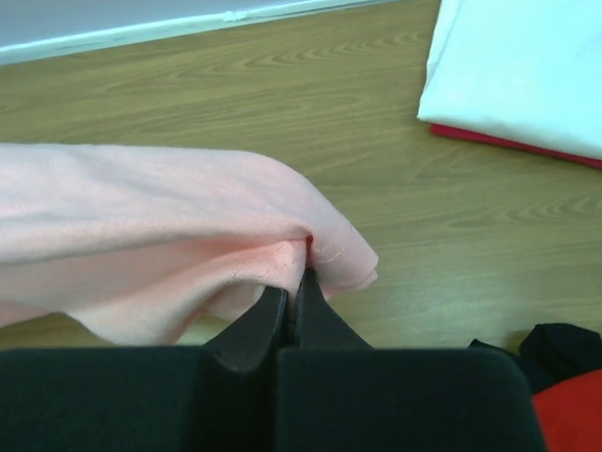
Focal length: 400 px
Depth to the cloth at column 137, row 234, please. Measure in centimetres. A rough figure will do. Leave out the unit. 13
Find the distance between the surface at column 586, row 347 and the camera. Measure in centimetres. A rough figure will do. Leave out the unit. 31
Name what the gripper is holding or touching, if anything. A pink cloth.
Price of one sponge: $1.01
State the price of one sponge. One sponge costs $1.01.
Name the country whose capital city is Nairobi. Nairobi is the capital of Kenya.
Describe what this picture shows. A dark gripper pinches a pale pink cloth above a wood-grain surface, with folded white and red fabric at the upper right and black and red items at the lower right.
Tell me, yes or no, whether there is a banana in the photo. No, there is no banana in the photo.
